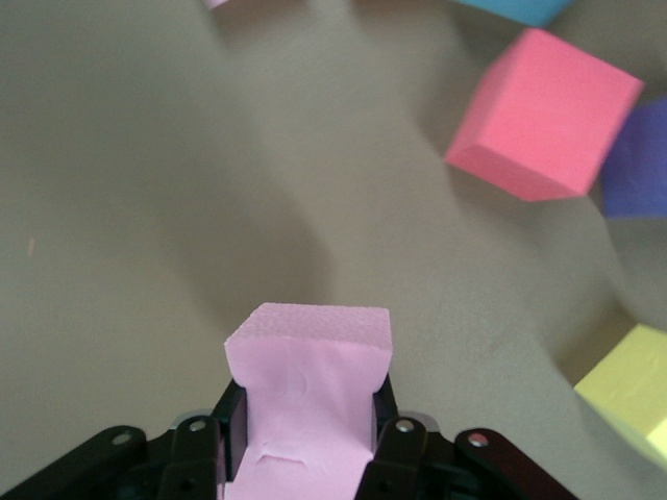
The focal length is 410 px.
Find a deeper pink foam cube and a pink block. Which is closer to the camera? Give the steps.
Deeper pink foam cube: pixel (549, 108), depth ≈ 19.5 cm
Pink block: pixel (311, 364), depth ≈ 13.6 cm
Comparison: 13.6 < 19.5
Closer to the camera: pink block
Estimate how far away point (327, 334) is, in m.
0.145
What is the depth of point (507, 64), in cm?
21.1
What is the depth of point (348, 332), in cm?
15.1
